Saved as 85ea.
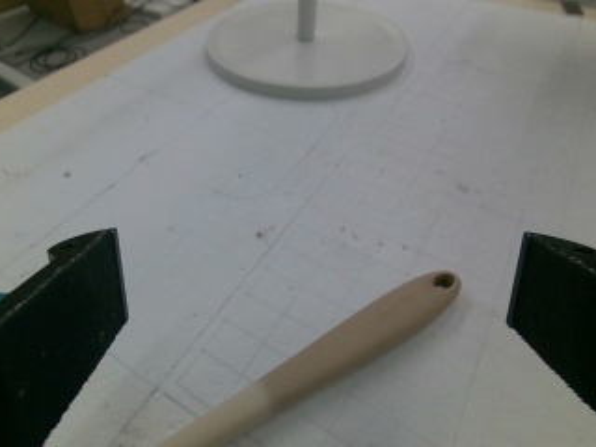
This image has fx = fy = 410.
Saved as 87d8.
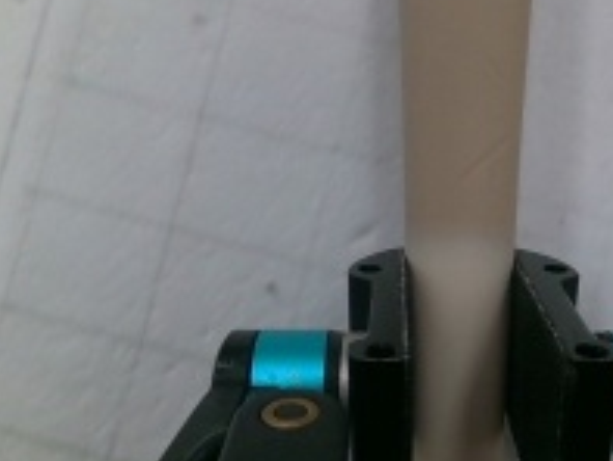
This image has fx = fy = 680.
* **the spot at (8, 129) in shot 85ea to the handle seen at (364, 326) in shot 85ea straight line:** 12.8 in.
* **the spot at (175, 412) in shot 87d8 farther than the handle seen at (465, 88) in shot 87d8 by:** 1.2 in.
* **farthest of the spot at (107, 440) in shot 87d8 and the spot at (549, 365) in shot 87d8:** The spot at (107, 440) in shot 87d8.
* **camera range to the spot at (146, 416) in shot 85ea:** 7.0 in.
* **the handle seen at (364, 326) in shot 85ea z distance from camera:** 7.7 in.
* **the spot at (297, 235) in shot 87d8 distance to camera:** 4.5 in.
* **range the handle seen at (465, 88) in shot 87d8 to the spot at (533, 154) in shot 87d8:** 1.3 in.
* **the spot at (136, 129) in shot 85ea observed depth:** 12.8 in.
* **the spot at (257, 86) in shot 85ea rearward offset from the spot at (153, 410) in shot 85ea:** 7.2 in.
